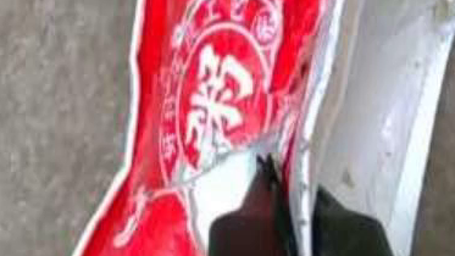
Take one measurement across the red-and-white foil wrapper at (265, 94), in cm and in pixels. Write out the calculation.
Actual span ≈ 9.3 cm
Endpoints: (130, 65), (431, 130)
Apparent span = √((431 - 130)² + (130 - 65)²) = 308 px
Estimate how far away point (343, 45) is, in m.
0.124
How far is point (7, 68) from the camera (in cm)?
20.8
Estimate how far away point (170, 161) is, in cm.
15.2
